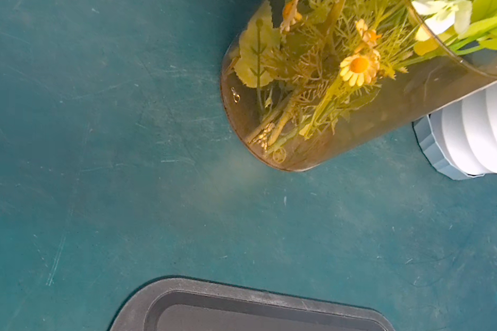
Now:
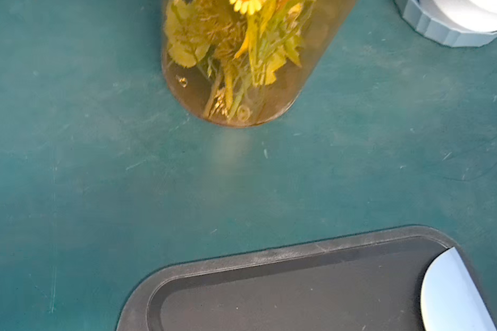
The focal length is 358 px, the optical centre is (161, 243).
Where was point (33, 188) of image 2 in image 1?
[61, 140]
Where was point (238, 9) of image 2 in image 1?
[343, 74]
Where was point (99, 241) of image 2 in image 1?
[116, 226]
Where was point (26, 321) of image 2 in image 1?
[18, 285]
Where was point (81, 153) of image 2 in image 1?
[121, 124]
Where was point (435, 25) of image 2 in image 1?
[435, 148]
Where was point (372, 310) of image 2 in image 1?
out of view
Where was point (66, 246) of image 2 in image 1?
[81, 218]
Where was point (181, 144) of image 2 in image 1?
[218, 159]
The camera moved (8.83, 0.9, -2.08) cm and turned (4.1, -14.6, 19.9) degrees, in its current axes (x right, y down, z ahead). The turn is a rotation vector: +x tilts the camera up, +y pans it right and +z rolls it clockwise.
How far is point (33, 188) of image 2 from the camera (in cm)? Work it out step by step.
Same point in image 1: (61, 140)
Lens distortion: small, but non-square pixels can throw off triangulation
Depth ≈ 31.0 cm
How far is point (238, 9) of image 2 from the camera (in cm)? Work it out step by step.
Same point in image 1: (343, 74)
Lens distortion: small, but non-square pixels can throw off triangulation
Depth ≈ 23.8 cm
